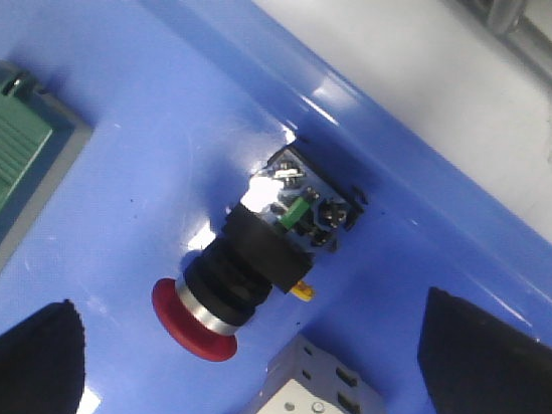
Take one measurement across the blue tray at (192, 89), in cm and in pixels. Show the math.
Actual size ≈ 19.9 cm
Edge pixels: (23, 241), (544, 241)
Size in pixels = 544 − 23 = 521 px
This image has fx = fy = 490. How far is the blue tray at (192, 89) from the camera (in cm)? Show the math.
Depth = focal length × actual size / size in pixels = 490 × 19.9 / 521 = 18.7 cm
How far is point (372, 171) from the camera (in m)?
0.167
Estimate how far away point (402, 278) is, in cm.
19.1
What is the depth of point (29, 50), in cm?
19.8
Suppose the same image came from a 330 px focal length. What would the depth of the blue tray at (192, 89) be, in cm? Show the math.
Depth = focal length × actual size / size in pixels = 330 × 19.9 / 521 = 12.6 cm
